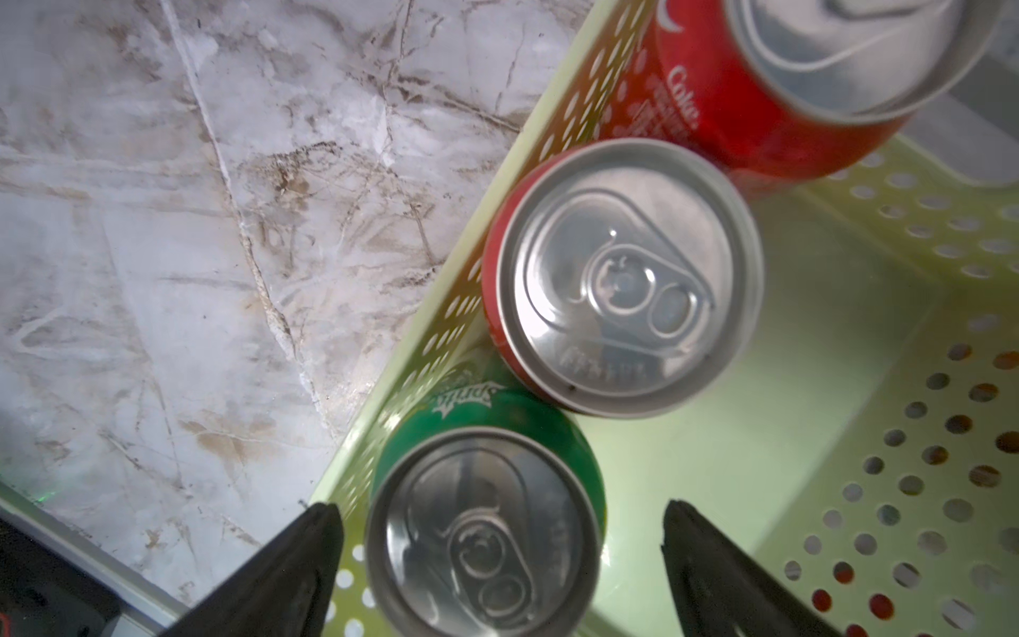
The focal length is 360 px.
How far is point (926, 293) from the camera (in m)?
0.18
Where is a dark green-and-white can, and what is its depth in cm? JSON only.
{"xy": [486, 518], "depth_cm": 8.2}
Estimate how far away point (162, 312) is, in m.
0.21
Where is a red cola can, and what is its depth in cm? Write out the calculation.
Position in the image: (624, 259)
Edge pixels: (482, 277), (763, 277)
Apparent size = 763 − 482 = 281 px
Real size ≈ 5.9 cm
Depth = focal length × real size ÷ apparent size = 360 × 5.9 ÷ 281 = 7.6 cm
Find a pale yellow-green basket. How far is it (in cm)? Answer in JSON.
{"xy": [844, 454], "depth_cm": 17.9}
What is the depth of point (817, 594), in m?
0.16
